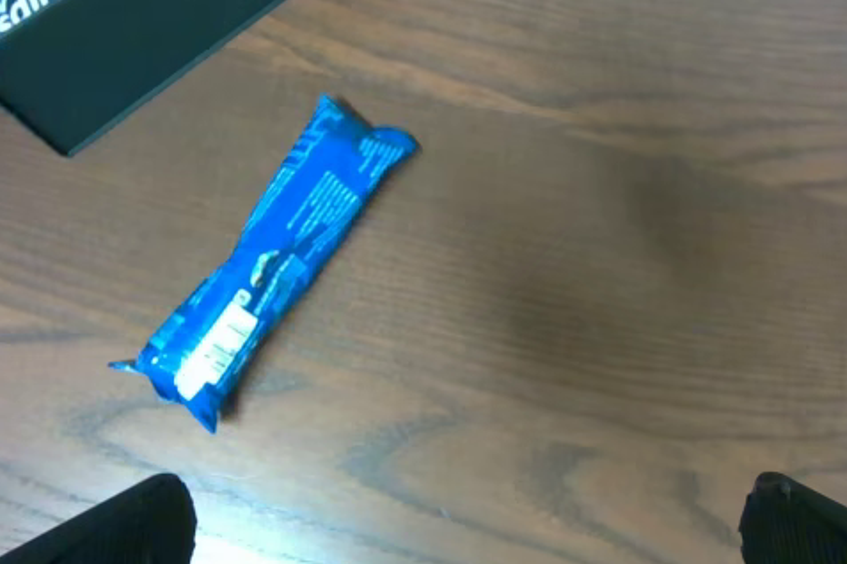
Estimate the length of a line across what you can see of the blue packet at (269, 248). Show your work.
True size ≈ 16.9 cm
Opposite edges: (162, 398), (361, 120)
Size in the image = √((361 − 162)² + (398 − 120)²) = 342 px
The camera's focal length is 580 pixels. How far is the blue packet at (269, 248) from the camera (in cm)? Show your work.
Depth = focal length × true size ÷ size in the image = 580 × 16.9 ÷ 342 = 28.7 cm
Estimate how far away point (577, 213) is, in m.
0.338
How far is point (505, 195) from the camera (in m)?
0.336
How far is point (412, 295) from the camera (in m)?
0.318
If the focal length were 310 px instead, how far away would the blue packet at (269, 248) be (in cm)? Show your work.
Depth = focal length × true size ÷ size in the image = 310 × 16.9 ÷ 342 = 15.3 cm
